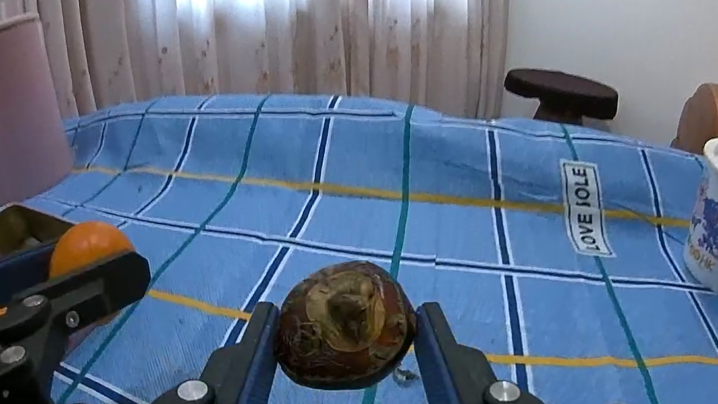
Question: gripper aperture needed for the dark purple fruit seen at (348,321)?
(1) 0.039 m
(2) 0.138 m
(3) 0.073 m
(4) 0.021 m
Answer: 1

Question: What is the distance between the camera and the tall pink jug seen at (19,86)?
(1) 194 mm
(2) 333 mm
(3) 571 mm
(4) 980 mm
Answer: 2

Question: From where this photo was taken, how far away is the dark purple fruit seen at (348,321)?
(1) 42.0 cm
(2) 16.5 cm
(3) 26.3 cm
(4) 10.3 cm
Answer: 4

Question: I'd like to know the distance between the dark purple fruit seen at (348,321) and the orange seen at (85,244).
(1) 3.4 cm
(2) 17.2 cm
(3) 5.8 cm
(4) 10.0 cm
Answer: 4

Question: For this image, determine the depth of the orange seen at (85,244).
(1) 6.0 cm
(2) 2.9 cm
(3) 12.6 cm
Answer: 3

